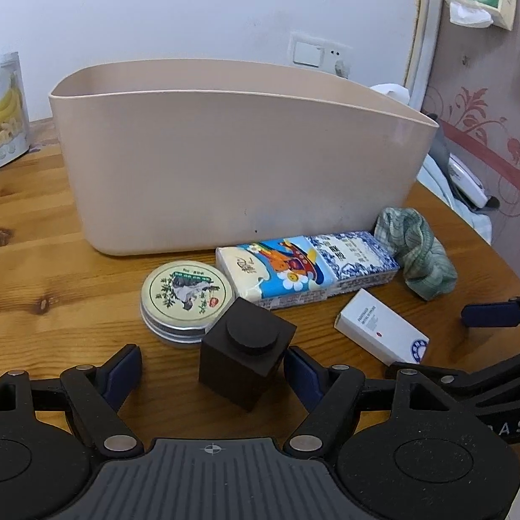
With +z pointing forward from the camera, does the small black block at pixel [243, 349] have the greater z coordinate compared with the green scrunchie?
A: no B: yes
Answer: A
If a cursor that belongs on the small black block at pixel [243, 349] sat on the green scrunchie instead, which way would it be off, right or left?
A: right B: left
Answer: A
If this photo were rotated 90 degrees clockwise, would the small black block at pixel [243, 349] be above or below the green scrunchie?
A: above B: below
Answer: A
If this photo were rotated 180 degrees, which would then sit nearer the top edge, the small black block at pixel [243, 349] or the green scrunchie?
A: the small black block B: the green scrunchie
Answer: A
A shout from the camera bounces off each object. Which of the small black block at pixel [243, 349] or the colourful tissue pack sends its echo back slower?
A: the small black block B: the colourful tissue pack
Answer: B
